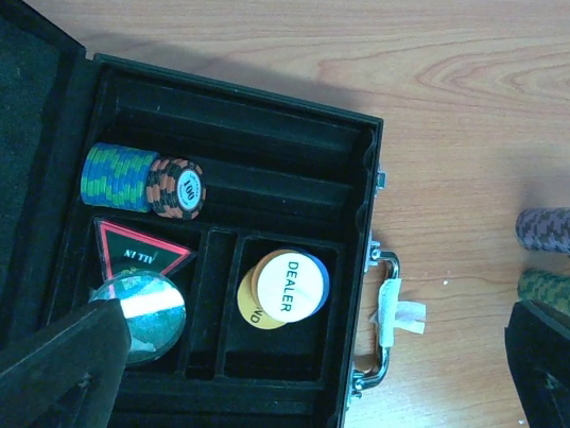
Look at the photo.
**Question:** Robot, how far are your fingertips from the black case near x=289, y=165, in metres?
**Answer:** I'd put it at 0.22 metres.

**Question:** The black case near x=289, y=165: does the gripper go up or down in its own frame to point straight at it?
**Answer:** To aim directly at the black case near x=289, y=165, the end effector must shift, in its own frame, down.

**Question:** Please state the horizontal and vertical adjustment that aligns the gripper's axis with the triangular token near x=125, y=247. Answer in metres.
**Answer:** The gripper should go 0.13 metres to the left and 0.09 metres down.

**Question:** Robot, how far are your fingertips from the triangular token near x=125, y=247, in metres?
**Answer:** I'd put it at 0.21 metres.

